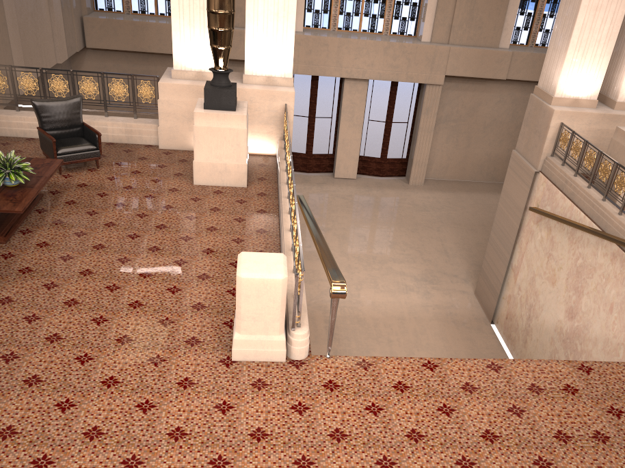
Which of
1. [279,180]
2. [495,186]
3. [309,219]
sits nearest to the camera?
[309,219]

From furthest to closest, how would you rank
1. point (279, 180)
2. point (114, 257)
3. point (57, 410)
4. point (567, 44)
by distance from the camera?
point (567, 44), point (279, 180), point (114, 257), point (57, 410)

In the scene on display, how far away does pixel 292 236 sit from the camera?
20.5 ft

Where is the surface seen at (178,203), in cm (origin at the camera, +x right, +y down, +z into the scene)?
(-166, -36, 753)

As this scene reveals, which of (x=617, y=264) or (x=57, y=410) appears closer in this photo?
(x=57, y=410)

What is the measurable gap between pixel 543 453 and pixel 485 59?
13155 millimetres

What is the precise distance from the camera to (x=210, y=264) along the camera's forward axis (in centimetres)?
627

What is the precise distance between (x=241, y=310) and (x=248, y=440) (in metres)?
1.03

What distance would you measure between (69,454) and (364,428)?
2028 millimetres

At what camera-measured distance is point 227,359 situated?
4.88 metres

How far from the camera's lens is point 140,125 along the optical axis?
30.3ft

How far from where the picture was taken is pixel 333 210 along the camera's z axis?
15.1m

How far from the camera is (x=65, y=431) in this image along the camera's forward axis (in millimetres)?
4043

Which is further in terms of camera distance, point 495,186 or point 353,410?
point 495,186

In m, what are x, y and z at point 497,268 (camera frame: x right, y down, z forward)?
(3.37, 0.64, 10.94)

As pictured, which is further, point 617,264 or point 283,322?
point 617,264

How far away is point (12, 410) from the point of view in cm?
418

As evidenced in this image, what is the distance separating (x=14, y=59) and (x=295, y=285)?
8703 mm

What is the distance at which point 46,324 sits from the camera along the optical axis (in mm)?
5111

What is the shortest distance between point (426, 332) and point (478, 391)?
5.96m

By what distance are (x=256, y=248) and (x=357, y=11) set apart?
11023 millimetres

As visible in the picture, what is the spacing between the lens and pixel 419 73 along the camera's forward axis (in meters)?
15.7

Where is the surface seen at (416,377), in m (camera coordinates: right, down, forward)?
(0.86, 1.18, 4.86)
